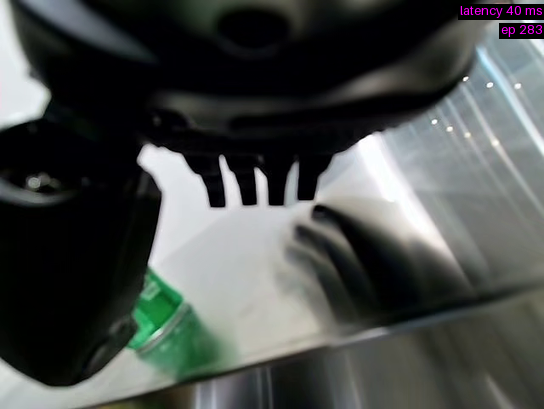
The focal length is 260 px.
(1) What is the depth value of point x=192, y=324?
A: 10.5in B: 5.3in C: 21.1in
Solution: B
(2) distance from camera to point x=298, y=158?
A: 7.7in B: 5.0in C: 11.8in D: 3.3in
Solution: D
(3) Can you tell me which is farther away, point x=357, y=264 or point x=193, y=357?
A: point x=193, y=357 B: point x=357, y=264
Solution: B
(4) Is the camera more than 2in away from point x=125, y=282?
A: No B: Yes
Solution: B
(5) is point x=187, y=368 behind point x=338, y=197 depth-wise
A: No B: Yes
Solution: A
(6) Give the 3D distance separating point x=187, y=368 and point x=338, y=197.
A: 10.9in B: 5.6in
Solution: B
